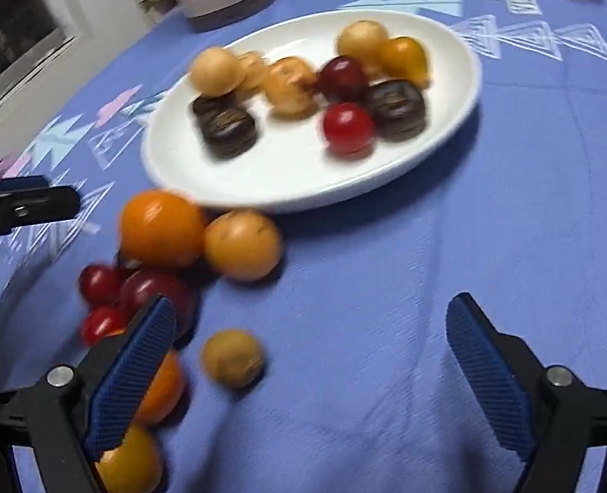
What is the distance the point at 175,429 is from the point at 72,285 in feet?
0.485

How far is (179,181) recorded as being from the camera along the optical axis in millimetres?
239

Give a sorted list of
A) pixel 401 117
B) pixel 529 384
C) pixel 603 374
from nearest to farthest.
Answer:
pixel 529 384 < pixel 603 374 < pixel 401 117

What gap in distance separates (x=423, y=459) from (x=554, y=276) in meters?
0.103

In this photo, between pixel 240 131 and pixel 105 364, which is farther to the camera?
pixel 240 131

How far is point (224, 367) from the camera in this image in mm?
156

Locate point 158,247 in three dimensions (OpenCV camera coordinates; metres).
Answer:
(-0.071, 0.002, 0.178)

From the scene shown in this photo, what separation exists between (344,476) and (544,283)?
0.406 feet

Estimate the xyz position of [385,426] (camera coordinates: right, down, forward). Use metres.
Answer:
(0.033, 0.075, 0.141)

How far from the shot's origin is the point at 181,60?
45.9cm

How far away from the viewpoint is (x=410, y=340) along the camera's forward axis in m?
0.160

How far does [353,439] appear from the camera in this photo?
0.142 m

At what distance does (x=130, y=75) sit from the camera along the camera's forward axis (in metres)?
0.485

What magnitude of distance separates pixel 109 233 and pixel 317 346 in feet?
0.627

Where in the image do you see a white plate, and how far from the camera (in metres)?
(289, 174), 0.238 metres

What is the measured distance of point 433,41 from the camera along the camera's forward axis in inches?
10.28

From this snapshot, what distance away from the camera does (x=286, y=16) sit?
454 millimetres

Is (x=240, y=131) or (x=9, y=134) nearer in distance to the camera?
(x=240, y=131)
